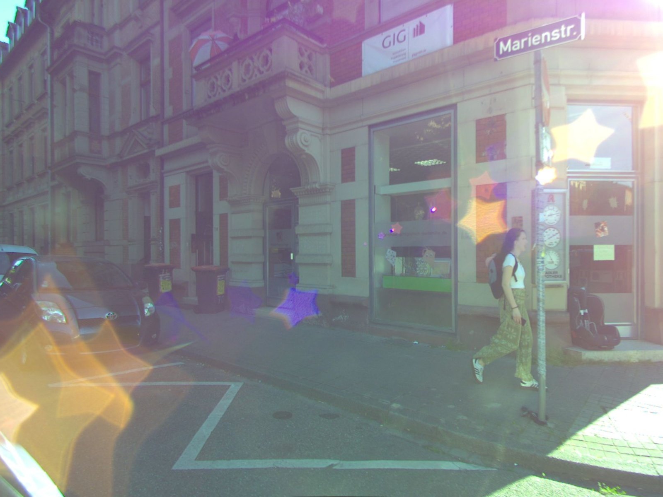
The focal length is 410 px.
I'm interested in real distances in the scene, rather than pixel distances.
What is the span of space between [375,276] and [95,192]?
44.8 feet

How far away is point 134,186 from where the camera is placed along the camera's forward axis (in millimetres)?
13206

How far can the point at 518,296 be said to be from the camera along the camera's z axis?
167 inches

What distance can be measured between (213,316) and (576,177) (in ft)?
24.3

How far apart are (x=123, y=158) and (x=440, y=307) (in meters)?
11.6

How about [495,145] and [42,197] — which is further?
[42,197]

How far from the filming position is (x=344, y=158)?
293 inches

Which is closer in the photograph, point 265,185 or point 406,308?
point 406,308

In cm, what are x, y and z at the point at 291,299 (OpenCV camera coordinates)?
(-83, 105, 872)

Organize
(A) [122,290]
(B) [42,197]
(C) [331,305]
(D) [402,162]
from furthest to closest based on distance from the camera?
(B) [42,197]
(D) [402,162]
(C) [331,305]
(A) [122,290]

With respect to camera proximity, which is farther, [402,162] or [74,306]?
[402,162]

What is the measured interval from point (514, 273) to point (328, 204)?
404cm

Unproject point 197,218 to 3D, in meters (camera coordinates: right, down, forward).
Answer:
(-3.59, -0.77, 11.21)

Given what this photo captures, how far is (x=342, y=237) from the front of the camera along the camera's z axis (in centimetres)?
745

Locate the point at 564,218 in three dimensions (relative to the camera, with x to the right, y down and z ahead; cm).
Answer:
(297, -38, 521)

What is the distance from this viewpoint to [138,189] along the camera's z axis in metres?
13.2

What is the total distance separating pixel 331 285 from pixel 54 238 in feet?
55.7

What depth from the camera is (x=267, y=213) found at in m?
9.19

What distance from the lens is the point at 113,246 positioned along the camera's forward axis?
563 inches

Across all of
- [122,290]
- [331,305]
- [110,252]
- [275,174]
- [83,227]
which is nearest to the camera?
[122,290]

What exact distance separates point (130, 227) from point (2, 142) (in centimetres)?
1808

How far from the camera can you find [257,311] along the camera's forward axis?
357 inches

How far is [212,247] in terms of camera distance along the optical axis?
10.7 metres
